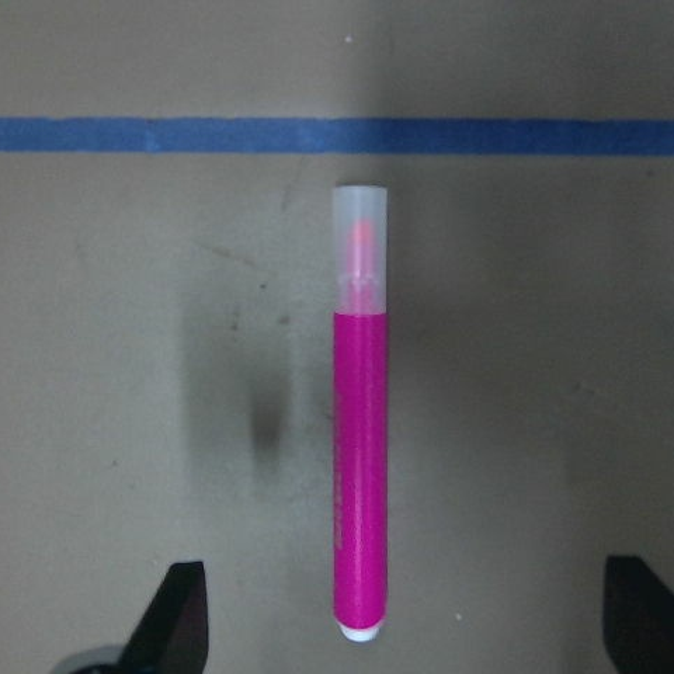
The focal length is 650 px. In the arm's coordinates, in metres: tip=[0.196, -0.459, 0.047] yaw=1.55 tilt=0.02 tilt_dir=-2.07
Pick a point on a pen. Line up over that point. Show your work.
Pen: pixel (361, 450)
Going straight down, the gripper lands at: (395, 515)
Offset right in the picture: about -0.010 m
Offset up in the picture: about 0.026 m
Picture right, in the arm's axes = (cos(yaw), sin(yaw)) = (cos(1.55), sin(1.55)) = (0.021, 1.000)
Picture up, in the arm's axes = (-sin(yaw), cos(yaw)) = (-1.000, 0.021)
Move = offset right * picture right + offset up * picture up = -0.010 * (0.021, 1.000) + 0.026 * (-1.000, 0.021) = (-0.026, -0.009) m
Goal = tip + move = (0.196, -0.459) + (-0.026, -0.009) = (0.170, -0.468) m
Distance to move = sqrt((-0.026)^2 + (-0.009)^2) = 0.028 m
Lined up to begin with (within 0.02 m)? 0.028 >= 0.02, so no
